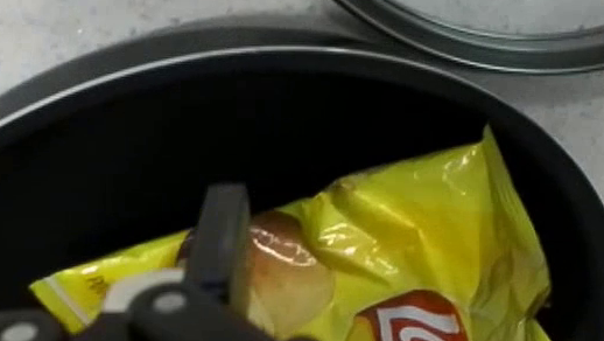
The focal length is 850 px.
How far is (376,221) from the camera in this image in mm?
272

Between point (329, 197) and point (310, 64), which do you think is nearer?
point (310, 64)

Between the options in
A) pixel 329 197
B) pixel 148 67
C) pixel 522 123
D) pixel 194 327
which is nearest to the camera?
pixel 194 327

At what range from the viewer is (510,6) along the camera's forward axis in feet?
0.978

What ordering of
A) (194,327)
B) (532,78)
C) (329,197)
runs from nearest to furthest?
(194,327), (329,197), (532,78)

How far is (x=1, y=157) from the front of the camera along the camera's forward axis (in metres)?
0.256

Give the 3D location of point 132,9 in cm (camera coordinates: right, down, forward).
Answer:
(-5.3, -5.0, 26.2)

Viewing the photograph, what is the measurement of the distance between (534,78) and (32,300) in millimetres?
196

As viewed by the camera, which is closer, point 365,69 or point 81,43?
point 365,69

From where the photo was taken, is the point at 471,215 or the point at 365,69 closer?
the point at 365,69

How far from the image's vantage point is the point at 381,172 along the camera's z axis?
0.893ft

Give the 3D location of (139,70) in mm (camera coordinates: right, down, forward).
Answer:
(-40, -24, 207)

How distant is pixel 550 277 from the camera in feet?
1.025

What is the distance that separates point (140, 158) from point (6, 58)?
0.165ft

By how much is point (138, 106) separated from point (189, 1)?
37 mm

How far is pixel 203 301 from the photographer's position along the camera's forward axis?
11.4 cm

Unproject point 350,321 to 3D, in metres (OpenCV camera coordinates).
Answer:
(0.015, 0.046, 0.265)

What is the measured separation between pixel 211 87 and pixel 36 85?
5.5 cm

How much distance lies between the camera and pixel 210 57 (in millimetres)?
211

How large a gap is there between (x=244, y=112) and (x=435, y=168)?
0.204ft

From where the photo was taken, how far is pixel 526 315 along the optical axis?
296 mm

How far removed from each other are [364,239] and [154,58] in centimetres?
9.3

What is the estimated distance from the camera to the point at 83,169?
26.5cm
